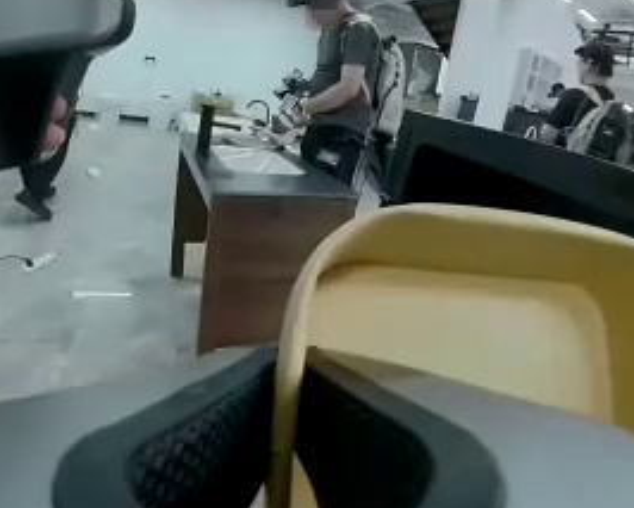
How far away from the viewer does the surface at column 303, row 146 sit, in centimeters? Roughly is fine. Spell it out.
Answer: One hundred seventy-two centimetres
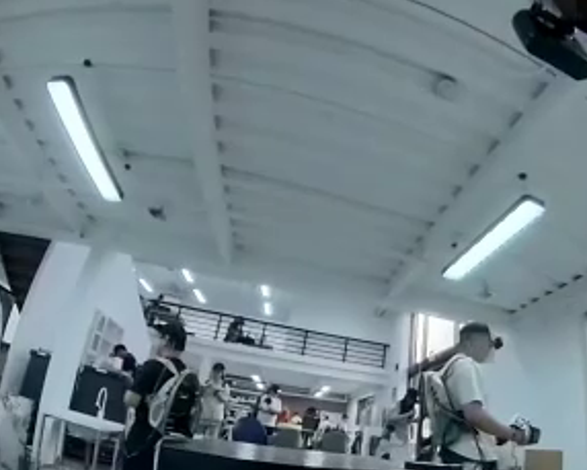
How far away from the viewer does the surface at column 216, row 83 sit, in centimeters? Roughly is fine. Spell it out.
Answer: Two hundred thirteen centimetres
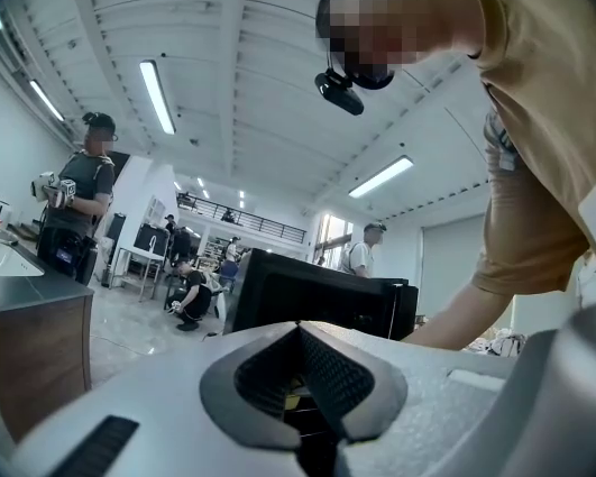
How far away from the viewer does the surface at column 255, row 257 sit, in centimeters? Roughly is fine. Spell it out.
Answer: Thirty centimetres
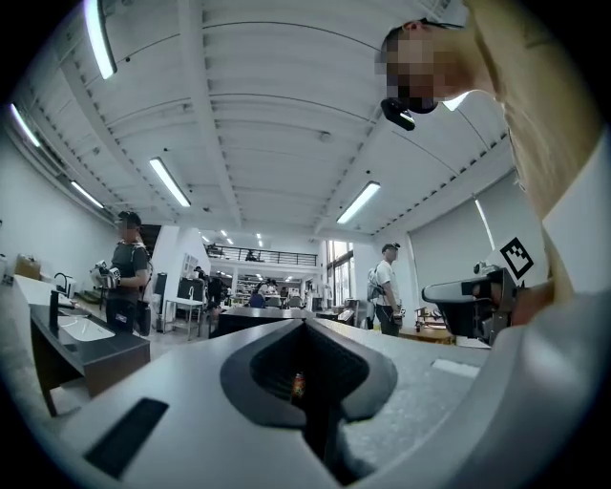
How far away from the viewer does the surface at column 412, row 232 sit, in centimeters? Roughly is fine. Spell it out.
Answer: Three hundred nineteen centimetres
